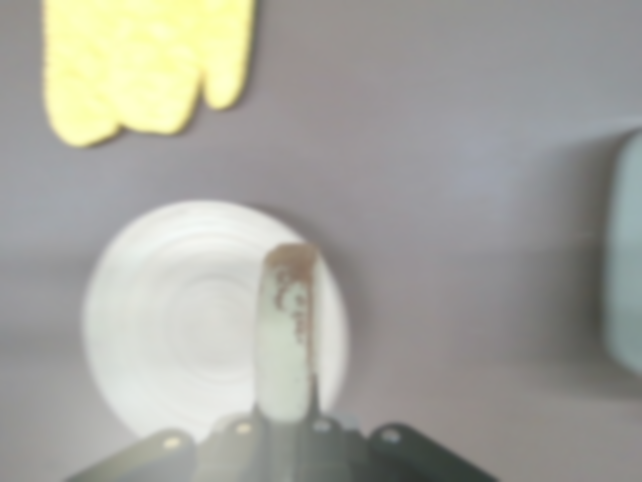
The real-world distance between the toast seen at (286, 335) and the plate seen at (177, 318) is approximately 400 mm.
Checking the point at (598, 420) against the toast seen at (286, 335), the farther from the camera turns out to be the point at (598, 420).
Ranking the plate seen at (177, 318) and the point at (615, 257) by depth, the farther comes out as the plate seen at (177, 318).
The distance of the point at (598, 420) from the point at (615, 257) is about 178 mm.
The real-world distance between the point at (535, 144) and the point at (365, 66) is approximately 198 mm.
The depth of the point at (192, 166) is 479 mm.
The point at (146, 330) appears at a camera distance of 481 mm.
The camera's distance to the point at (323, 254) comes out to 465 mm.
